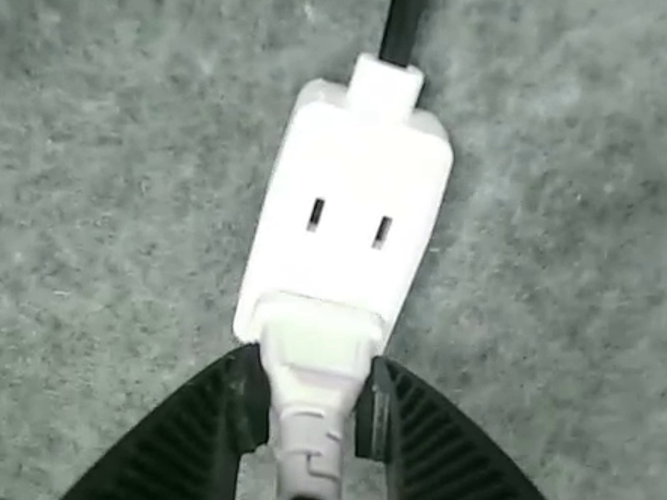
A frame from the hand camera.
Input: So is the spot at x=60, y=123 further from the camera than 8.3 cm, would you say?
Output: Yep.
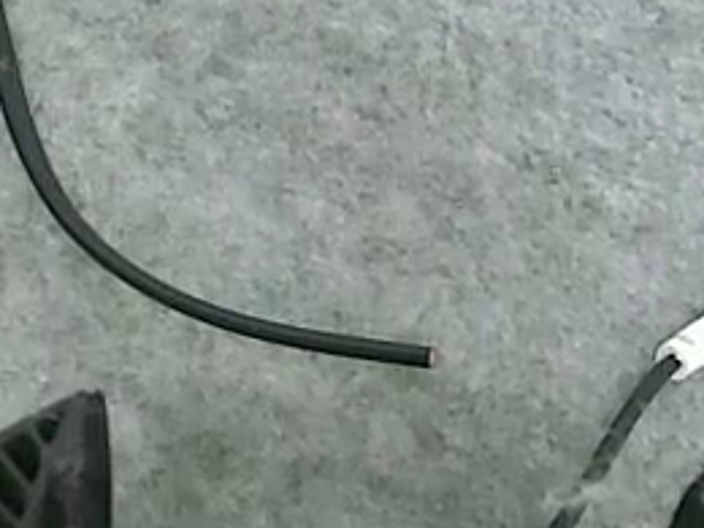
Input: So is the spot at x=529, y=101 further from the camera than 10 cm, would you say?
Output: Yep.
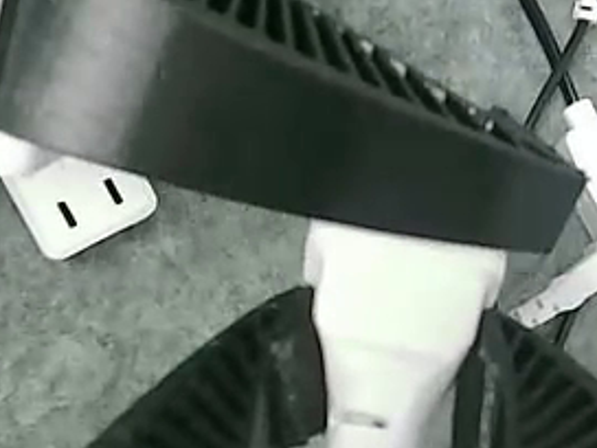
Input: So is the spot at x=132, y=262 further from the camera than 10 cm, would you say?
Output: Yep.
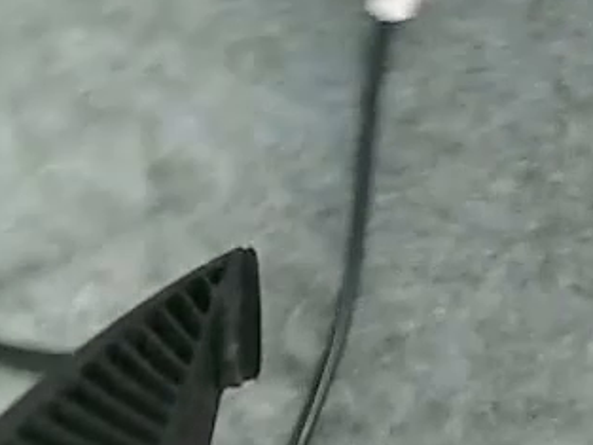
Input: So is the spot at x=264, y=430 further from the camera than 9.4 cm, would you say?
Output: Yep.
